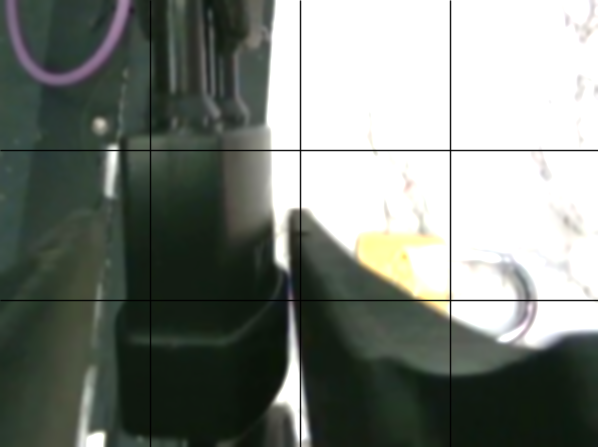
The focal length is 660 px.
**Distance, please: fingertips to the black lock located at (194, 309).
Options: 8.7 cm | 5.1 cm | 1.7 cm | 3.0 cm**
5.1 cm

